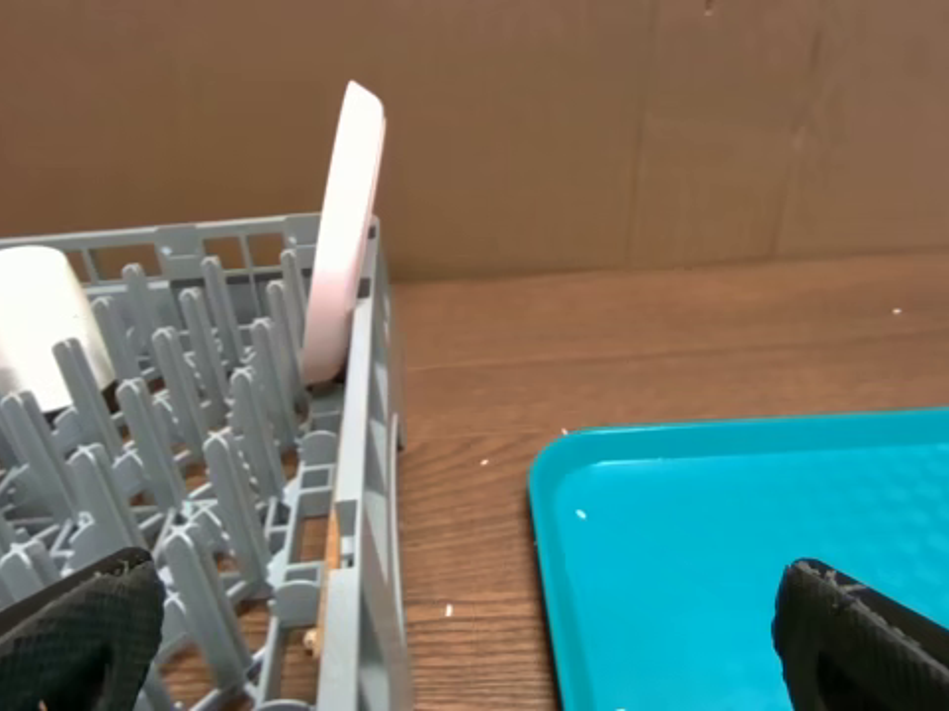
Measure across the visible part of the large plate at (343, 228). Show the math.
Physical size ≈ 15.7 cm
Edges: (316, 383), (370, 92)
Size in pixels = √((370 - 316)² + (383 - 92)²) = 296 px
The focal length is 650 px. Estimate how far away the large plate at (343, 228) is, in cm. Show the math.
Depth = focal length × physical size / size in pixels = 650 × 15.7 / 296 = 34.5 cm
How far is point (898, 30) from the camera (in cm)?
52.7
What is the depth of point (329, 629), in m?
0.163
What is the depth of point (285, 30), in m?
0.508
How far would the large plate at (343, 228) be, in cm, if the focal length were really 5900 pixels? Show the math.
Depth = focal length × physical size / size in pixels = 5900 × 15.7 / 296 = 312.9 cm
